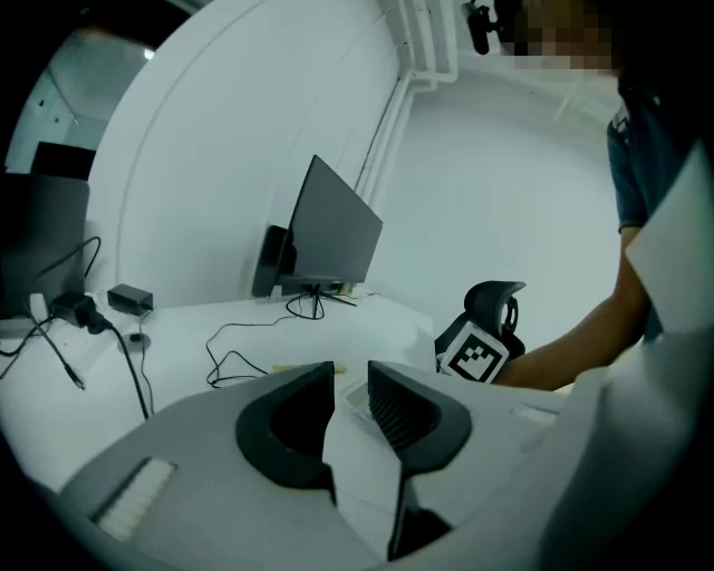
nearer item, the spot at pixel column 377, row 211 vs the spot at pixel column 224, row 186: The spot at pixel column 224, row 186
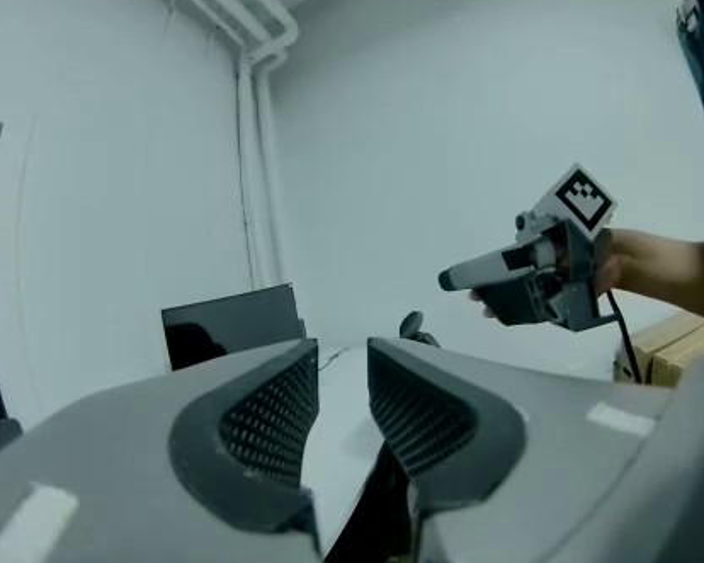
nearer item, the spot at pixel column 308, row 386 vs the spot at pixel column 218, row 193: The spot at pixel column 308, row 386
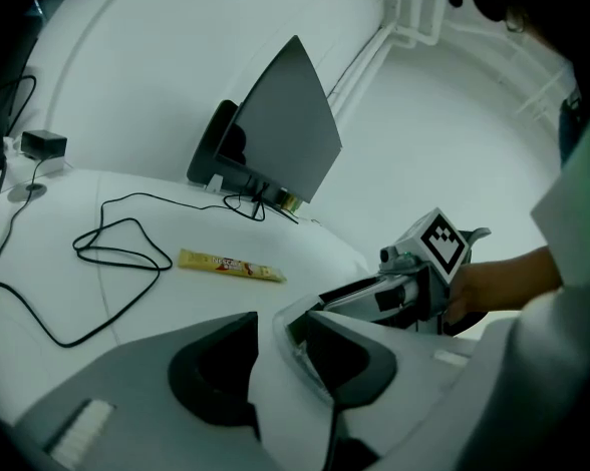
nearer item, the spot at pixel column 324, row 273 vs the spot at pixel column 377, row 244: The spot at pixel column 324, row 273
